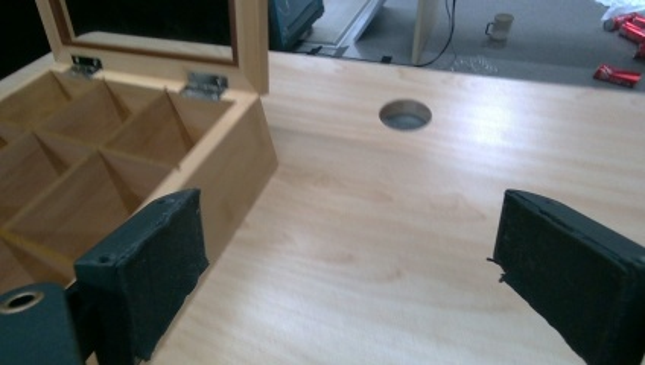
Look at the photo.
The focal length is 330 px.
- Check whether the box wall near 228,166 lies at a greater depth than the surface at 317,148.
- nope
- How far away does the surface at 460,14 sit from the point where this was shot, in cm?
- 189.4 centimetres
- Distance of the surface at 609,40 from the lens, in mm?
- 1569 millimetres
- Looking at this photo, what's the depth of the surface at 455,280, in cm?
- 20.8 centimetres
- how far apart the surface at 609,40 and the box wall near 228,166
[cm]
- 208.1 centimetres
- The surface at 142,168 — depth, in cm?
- 21.3 centimetres
